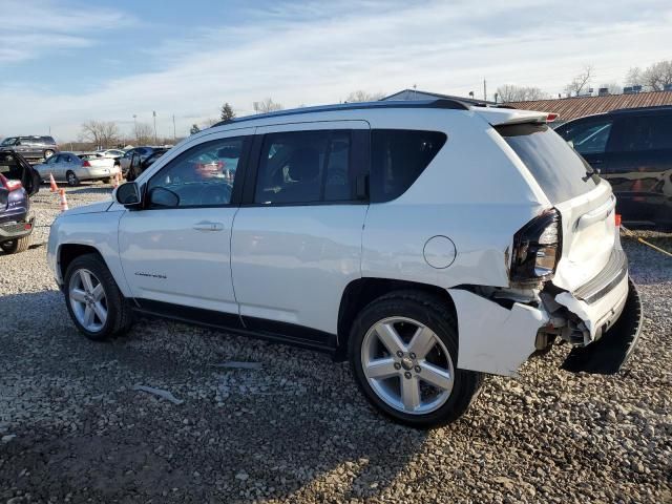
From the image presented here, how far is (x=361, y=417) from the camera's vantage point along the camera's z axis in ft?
11.1

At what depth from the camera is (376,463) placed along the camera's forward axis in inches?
115

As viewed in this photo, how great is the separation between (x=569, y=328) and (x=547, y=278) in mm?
306

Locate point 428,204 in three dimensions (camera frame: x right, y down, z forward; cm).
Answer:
(51, -26, 299)

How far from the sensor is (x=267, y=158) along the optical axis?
3.71 meters

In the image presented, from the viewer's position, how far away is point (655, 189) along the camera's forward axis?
24.2 ft

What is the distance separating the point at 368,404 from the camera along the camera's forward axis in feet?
11.5

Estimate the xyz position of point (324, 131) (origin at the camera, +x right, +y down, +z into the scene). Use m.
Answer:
(-0.07, -0.77, 3.50)

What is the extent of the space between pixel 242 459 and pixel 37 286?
194 inches

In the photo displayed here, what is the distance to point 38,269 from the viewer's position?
7.64 metres

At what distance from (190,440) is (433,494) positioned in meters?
1.42

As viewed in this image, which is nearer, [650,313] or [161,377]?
[161,377]

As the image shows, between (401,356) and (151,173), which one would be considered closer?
(401,356)

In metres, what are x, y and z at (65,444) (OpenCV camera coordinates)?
(-1.57, 1.12, 3.14)

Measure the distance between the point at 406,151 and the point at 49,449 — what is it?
8.74 ft

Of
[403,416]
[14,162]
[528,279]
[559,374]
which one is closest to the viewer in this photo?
[528,279]

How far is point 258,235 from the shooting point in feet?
11.7

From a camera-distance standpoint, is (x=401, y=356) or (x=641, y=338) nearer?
(x=401, y=356)

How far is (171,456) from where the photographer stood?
3.02 meters

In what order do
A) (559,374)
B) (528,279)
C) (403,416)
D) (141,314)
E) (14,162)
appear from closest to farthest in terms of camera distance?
(528,279), (403,416), (559,374), (141,314), (14,162)

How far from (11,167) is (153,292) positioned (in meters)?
6.58

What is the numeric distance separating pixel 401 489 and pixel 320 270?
131cm

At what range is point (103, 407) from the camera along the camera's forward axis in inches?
140
